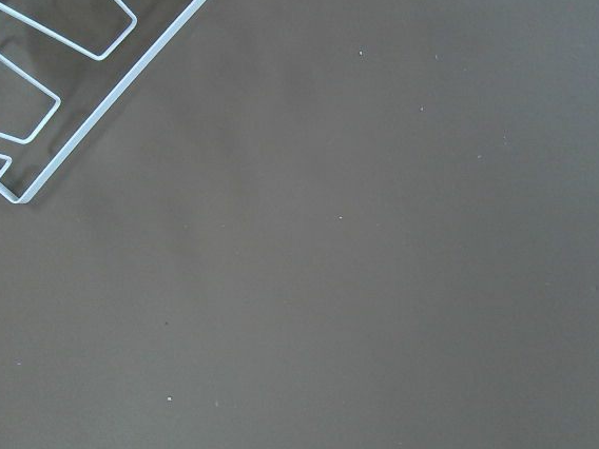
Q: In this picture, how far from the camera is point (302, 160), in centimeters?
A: about 39.1 centimeters
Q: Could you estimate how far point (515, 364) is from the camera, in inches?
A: about 15.8 inches
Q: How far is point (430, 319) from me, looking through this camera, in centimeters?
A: about 39.9 centimeters
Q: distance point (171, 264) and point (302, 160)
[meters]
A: about 0.133 meters
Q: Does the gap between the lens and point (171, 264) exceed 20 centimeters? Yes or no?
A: yes
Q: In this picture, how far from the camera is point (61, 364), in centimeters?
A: about 39.3 centimeters
